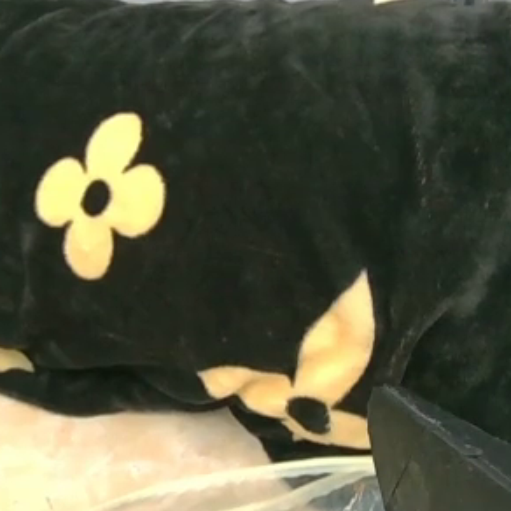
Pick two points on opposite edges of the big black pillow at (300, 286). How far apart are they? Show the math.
Actual span ≈ 29.6 cm
Edges: (290, 452), (318, 0)
Span in the image = sqrt((318 - 290)^2 + (452 - 0)^2) = 453 px
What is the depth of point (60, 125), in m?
0.469
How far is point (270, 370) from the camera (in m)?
0.404
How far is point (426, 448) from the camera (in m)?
0.116
